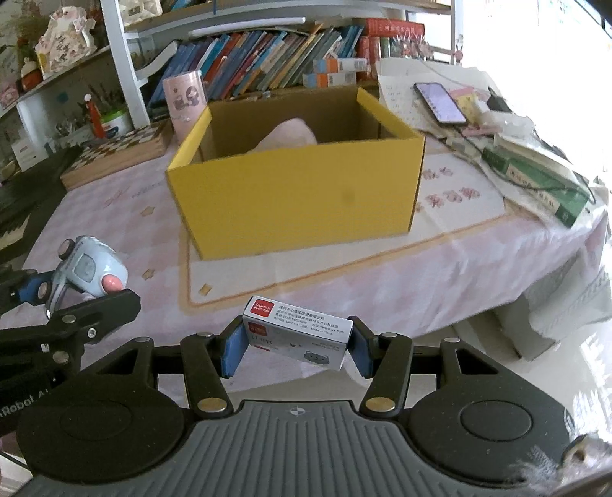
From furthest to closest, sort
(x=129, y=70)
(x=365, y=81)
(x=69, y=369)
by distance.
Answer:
(x=365, y=81) → (x=129, y=70) → (x=69, y=369)

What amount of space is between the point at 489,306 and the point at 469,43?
1180mm

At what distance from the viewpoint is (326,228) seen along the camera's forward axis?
29.1 centimetres

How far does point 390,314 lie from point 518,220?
0.238m

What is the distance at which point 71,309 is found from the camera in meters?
0.098

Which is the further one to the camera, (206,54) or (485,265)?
(206,54)

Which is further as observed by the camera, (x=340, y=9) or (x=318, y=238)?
(x=340, y=9)

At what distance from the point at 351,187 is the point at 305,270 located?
94mm

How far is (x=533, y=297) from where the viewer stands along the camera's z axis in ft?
2.053

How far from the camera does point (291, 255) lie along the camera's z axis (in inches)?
11.97

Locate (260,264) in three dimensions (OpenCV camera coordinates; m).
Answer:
(-0.036, 0.011, 0.300)

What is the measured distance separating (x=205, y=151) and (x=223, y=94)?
0.469 metres

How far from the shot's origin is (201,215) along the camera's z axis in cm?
26.4

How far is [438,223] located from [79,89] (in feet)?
3.749

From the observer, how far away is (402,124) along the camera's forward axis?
261 mm

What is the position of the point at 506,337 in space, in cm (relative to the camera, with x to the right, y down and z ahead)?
(86.2, 34.1, 89.6)

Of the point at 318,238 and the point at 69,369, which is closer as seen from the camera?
the point at 69,369

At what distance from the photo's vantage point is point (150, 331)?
0.825 ft

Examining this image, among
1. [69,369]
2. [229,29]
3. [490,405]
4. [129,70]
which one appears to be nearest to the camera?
[490,405]

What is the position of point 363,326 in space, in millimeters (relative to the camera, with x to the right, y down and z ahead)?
(30, 31, 119)

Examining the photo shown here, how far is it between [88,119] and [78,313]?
0.944m

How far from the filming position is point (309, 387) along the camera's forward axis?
882 mm

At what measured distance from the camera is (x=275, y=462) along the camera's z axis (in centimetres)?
4.0
